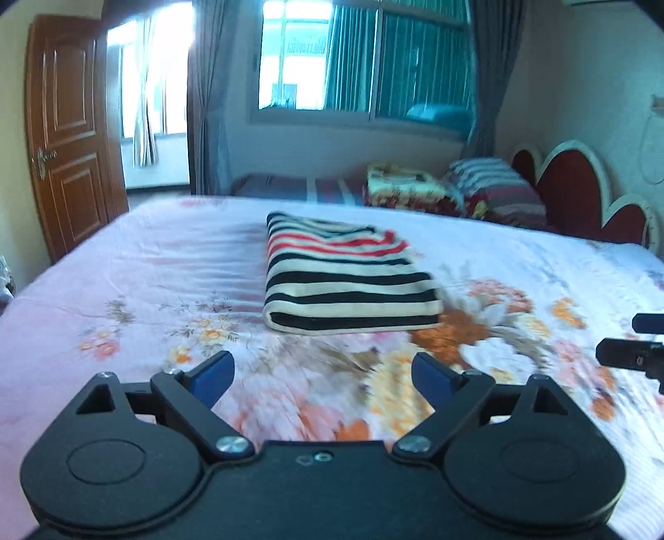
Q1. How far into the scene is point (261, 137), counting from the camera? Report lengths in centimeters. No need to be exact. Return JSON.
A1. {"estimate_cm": 183}

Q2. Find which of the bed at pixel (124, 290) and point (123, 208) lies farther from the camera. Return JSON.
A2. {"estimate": "point (123, 208)"}

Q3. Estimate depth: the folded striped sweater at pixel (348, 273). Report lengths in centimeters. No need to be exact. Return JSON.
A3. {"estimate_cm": 34}

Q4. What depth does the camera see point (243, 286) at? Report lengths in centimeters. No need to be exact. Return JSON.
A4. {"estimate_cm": 35}

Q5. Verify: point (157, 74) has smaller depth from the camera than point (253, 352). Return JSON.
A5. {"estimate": false}

